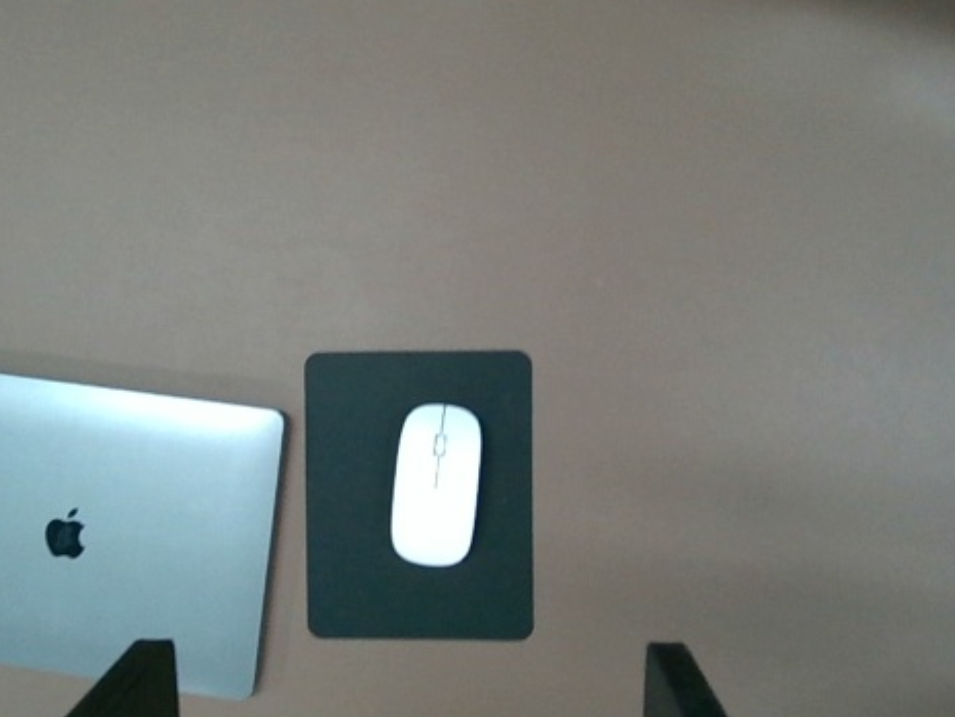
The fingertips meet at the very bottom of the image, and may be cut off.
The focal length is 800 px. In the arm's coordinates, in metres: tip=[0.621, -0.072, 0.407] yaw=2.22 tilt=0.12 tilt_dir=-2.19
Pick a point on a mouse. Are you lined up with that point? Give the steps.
Mouse: pixel (438, 461)
Where the gripper would land: (467, 486)
Error right in the picture ~ -0.019 m
Error up in the picture ~ 0.018 m
Picture right, in the arm's axes = (cos(yaw), sin(yaw)) = (cos(2.22), sin(2.22)) = (-0.605, 0.797)
Picture up, in the arm's axes = (-sin(yaw), cos(yaw)) = (-0.797, -0.605)
Move = error right * picture right + error up * picture up = -0.019 * (-0.605, 0.797) + 0.018 * (-0.797, -0.605) = (-0.003, -0.026) m
Target = tip + move = (0.621, -0.072) + (-0.003, -0.026) = (0.618, -0.098) m
Distance to move = sqrt((-0.003)**2 + (-0.026)**2) = 0.026 m
Lined up (within 0.02 m)? 0.026 >= 0.02, so no
